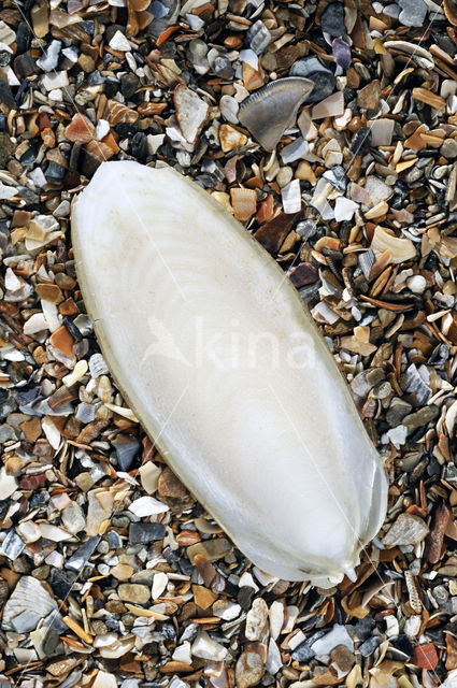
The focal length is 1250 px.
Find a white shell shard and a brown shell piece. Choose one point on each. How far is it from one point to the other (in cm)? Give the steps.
White shell shard: at (227, 371), depth ~ 33.5 cm
Brown shell piece: at (273, 109), depth ~ 33.4 cm
Difference in the image plane ~ 7.1 cm
Depth difference = 33.5 - 33.4 = 0.1 cm
Distance = sqrt(difference in the image plane**2 + depth difference**2) = sqrt(7.1**2 + 0.1**2) = 7.1 cm
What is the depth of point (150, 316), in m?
0.333
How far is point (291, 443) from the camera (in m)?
0.334
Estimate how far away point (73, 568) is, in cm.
33.3
